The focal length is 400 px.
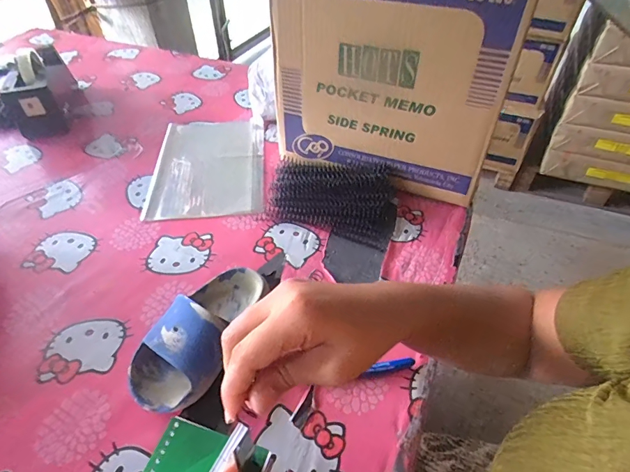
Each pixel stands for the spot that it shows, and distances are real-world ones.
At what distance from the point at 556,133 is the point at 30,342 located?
6.009 feet

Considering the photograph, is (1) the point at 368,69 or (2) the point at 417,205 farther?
(2) the point at 417,205

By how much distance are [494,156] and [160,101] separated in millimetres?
1590

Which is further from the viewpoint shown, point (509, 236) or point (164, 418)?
point (509, 236)

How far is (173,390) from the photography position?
39.1 cm

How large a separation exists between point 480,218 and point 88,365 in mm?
1625

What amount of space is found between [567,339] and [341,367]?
0.179 meters

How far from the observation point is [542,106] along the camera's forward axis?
5.461ft

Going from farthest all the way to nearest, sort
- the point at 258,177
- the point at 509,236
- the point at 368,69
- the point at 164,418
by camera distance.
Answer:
1. the point at 509,236
2. the point at 258,177
3. the point at 368,69
4. the point at 164,418

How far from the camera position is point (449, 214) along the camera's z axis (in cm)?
56.5

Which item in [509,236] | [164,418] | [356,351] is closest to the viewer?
[356,351]

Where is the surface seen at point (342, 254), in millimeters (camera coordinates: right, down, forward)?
(36, 24, 523)

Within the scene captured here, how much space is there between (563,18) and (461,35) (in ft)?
3.956

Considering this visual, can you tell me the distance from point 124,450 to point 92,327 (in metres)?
0.149

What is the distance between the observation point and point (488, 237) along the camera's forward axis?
5.522ft

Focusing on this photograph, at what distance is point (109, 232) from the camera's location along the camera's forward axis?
561 mm

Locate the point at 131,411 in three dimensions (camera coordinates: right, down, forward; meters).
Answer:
(-0.177, 0.170, 0.389)

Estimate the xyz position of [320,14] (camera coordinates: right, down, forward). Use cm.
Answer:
(0.7, -26.6, 48.4)

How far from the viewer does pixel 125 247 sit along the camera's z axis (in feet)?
1.777

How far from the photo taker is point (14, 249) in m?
0.543

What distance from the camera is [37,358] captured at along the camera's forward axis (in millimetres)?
429

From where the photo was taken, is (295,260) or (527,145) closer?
(295,260)

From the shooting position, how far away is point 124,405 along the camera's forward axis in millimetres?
393
